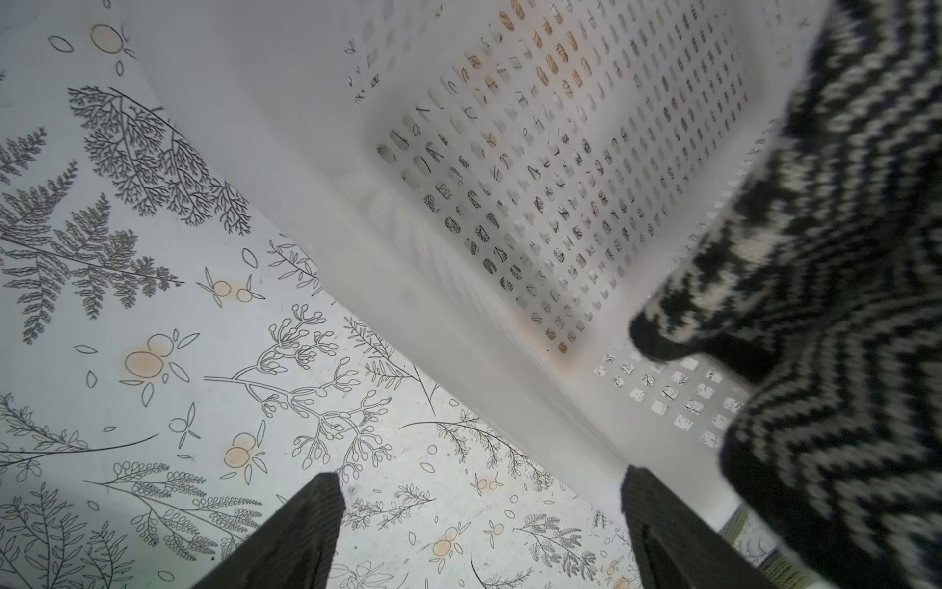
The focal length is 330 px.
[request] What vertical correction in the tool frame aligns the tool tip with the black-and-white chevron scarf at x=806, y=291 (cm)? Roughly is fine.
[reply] Move 4 cm up.
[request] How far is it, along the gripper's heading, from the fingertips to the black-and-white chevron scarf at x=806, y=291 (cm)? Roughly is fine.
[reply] Still 5 cm.
